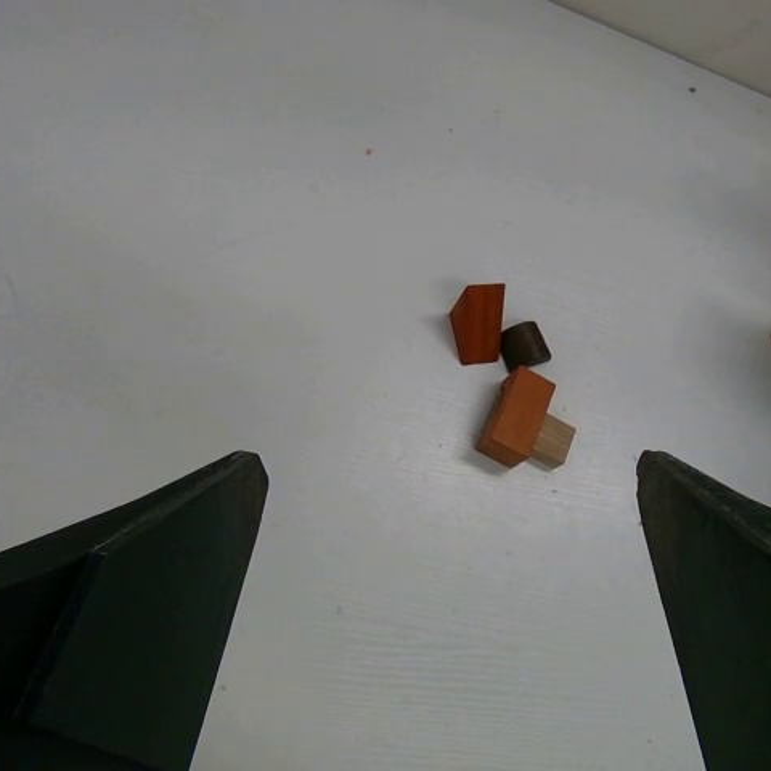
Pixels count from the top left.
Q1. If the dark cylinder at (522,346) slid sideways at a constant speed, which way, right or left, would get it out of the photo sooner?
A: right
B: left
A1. A

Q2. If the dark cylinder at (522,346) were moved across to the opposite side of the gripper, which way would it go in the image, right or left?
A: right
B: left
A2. B

